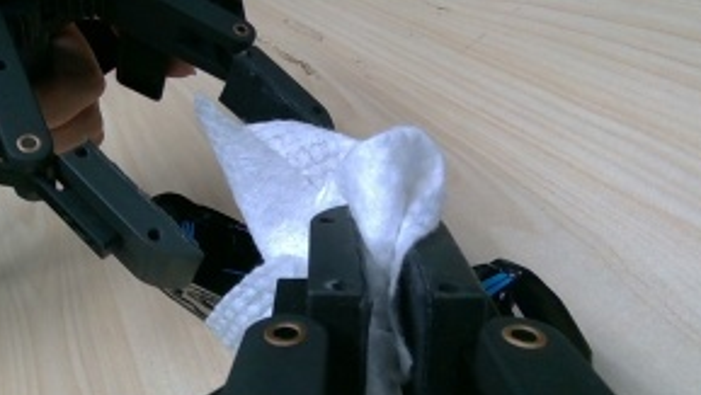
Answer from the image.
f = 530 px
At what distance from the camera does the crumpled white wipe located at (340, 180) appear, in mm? About 105 mm.
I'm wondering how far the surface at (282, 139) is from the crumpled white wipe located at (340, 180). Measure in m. About 0.035 m.
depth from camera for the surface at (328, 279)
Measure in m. About 0.076 m.
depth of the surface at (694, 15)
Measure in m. About 0.236 m.
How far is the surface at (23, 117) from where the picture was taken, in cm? About 12.3 cm.
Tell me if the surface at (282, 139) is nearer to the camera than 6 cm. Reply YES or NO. NO.
